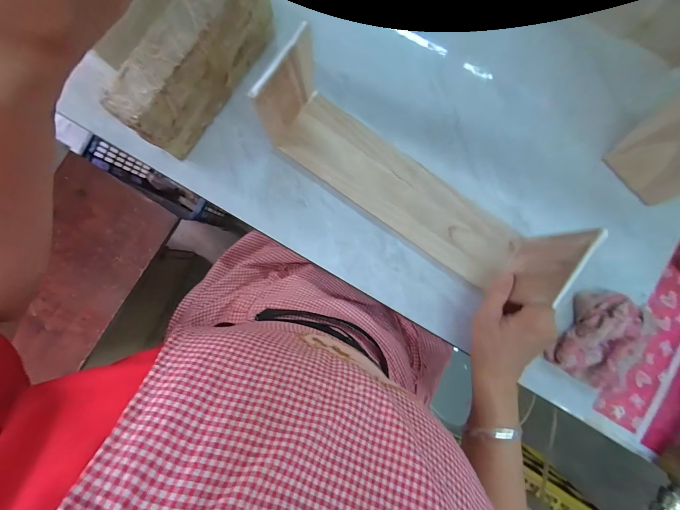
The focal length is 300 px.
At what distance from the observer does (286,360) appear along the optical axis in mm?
195

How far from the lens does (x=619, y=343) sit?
364mm

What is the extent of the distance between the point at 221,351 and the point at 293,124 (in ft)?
0.986

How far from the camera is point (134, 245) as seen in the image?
616 millimetres

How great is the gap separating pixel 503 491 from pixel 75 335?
75.0cm

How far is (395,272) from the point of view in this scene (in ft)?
1.276

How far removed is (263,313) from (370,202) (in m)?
0.188

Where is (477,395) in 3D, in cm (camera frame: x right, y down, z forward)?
(15.1, 15.4, 33.3)

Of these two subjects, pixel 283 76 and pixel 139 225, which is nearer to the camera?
pixel 283 76

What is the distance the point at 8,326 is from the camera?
8.72 inches

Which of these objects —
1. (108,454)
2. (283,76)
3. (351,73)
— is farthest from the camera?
(351,73)

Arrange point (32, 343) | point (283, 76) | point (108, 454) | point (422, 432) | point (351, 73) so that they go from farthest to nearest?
point (32, 343) → point (351, 73) → point (283, 76) → point (422, 432) → point (108, 454)

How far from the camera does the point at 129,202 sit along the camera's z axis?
618mm

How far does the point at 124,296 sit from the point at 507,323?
676 mm

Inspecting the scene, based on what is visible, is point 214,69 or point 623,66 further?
point 623,66

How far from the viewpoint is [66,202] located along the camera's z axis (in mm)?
623

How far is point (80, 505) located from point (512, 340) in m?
0.346

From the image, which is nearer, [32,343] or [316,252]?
[316,252]

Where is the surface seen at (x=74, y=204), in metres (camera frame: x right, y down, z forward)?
(-0.547, -0.103, 0.626)

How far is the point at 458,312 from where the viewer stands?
0.380m

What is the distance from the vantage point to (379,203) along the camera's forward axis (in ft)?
1.263

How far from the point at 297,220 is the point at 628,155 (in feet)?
1.370

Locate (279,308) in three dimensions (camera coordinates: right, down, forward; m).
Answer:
(-0.072, 0.064, 0.363)
